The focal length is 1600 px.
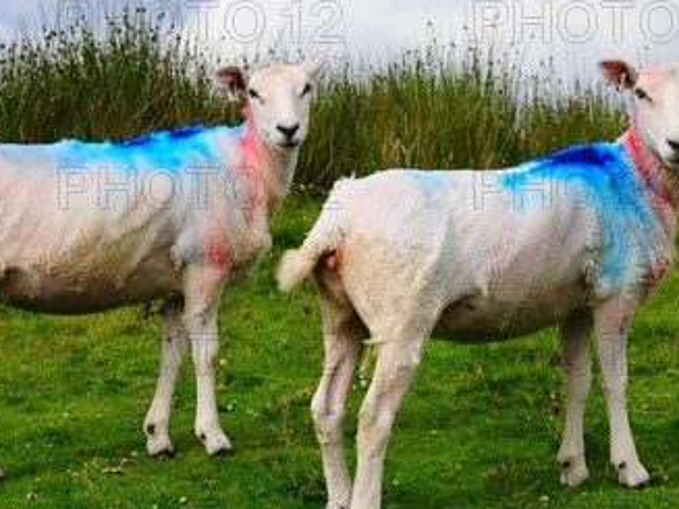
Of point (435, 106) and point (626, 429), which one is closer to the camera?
point (626, 429)

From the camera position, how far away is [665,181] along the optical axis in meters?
9.66

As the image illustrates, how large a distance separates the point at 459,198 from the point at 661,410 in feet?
12.2

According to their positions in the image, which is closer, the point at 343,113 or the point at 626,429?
the point at 626,429

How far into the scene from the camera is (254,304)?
15.2 meters

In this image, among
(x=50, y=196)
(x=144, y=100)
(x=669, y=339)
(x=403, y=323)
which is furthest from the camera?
(x=144, y=100)

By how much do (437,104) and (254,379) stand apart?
679 cm

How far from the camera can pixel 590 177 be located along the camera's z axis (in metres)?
9.48

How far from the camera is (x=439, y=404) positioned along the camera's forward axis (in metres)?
12.1

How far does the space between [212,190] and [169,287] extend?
2.36 ft

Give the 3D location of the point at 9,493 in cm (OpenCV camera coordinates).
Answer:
(-207, 150, 999)

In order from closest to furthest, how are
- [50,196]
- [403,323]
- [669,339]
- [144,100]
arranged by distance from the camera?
[403,323] < [50,196] < [669,339] < [144,100]

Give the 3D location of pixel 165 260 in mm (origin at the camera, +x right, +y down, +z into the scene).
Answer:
(-1140, 41, 10434)

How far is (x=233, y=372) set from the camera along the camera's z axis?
1323cm

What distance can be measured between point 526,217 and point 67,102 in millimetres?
10380

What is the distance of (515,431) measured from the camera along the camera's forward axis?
1124cm

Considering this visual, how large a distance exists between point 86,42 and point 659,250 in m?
10.6

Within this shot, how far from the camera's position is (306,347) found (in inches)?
544

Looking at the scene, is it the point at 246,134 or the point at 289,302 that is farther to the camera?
the point at 289,302

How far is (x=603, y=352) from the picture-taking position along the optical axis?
31.3 feet

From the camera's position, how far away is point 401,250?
27.9 ft

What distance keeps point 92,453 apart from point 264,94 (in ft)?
9.29

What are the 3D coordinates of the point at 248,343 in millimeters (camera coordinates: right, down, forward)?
(-804, 786, 14077)
